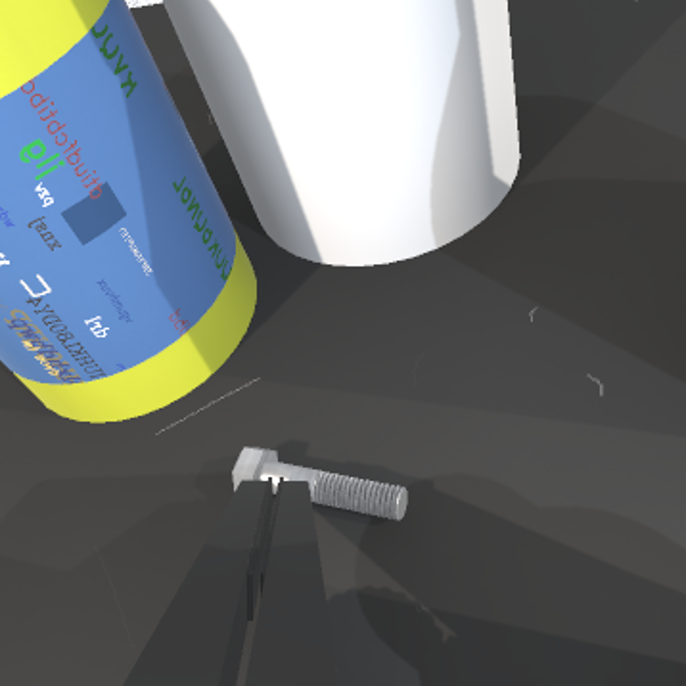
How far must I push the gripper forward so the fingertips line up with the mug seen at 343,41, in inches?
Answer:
0.9in
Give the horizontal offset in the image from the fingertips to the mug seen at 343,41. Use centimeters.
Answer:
Right 1.1cm
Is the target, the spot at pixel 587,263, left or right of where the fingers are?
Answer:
Right
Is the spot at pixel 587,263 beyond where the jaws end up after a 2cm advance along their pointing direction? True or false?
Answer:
True
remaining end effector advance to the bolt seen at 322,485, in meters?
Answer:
0.005m
